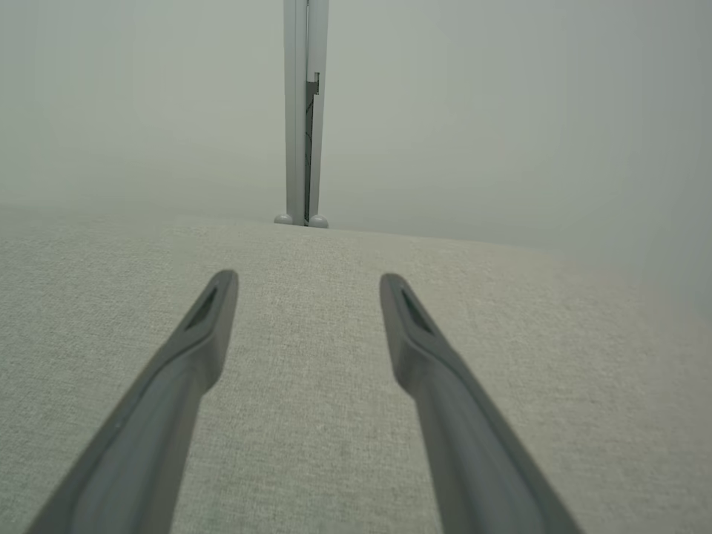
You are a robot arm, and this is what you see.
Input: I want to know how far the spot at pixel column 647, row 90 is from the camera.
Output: Roughly 578 millimeters
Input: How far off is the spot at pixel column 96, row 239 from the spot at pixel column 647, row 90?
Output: Roughly 786 millimeters
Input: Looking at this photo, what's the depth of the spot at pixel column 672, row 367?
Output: Roughly 279 millimeters
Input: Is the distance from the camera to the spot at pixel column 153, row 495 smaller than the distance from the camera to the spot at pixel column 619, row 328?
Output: Yes
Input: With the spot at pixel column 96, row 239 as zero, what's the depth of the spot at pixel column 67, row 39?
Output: Roughly 211 millimeters
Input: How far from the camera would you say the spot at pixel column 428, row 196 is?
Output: Roughly 693 millimeters
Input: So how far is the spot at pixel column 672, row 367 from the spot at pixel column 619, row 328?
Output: Roughly 42 millimeters
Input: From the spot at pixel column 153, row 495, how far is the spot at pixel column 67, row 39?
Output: Roughly 819 millimeters
